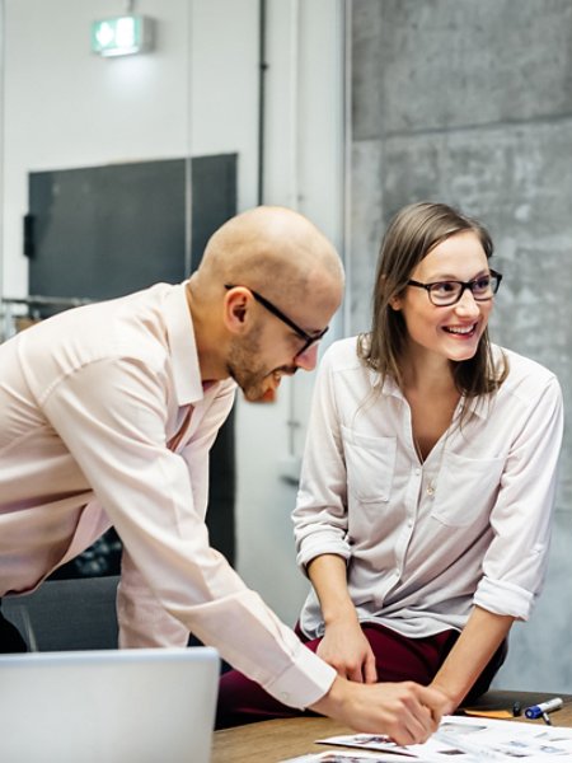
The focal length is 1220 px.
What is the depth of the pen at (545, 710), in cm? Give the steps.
Edge pixels: (523, 716), (563, 703)
Physical size parallel to the image plane: about 7.2 cm
Size in the image = sqrt((563 - 523)^2 + (716 - 703)^2) = 42 px
Depth = focal length * physical size / size in the image = 1220 * 7.2 / 42 = 209.1 cm
